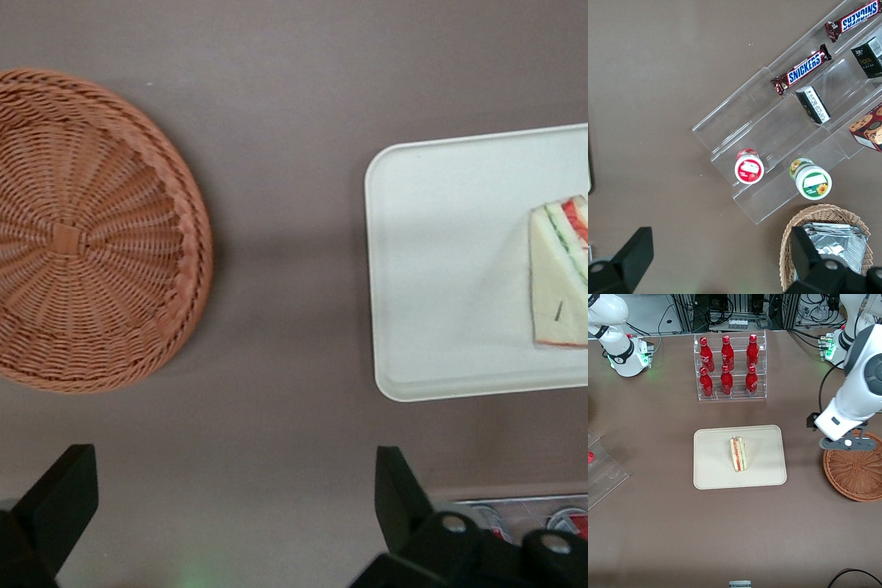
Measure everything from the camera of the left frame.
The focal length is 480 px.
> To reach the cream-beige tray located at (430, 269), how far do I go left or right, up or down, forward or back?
right 16.9cm, up 3.1cm, forward 31.9cm
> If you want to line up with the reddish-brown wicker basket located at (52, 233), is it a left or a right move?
left
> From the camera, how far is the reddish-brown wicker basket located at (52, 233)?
46.3cm
